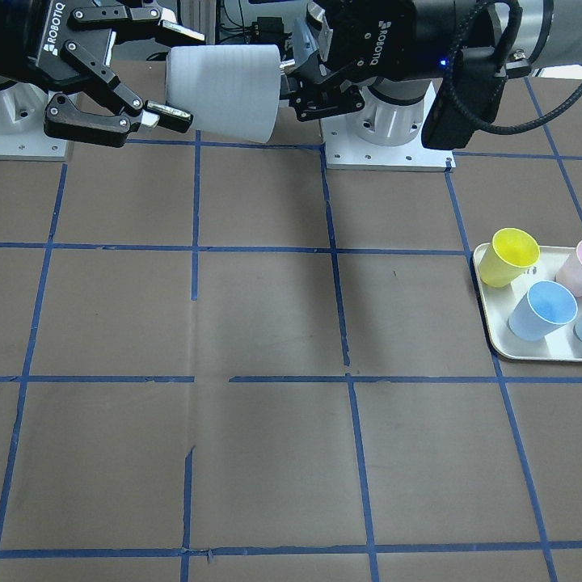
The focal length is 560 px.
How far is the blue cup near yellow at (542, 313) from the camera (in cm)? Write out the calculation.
Physical size ~ 9.9 cm
Edge pixels: (521, 338), (563, 288)
Apparent size = sqrt((563 - 521)**2 + (338 - 288)**2) = 65 px
Distance = focal length * physical size / apparent size = 560 * 9.9 / 65 = 85.3 cm
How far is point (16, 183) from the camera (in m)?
1.027
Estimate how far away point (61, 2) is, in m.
0.408
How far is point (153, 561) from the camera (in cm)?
72.3
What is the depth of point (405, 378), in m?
0.867
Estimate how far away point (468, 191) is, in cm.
106.2
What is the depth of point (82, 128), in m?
0.403
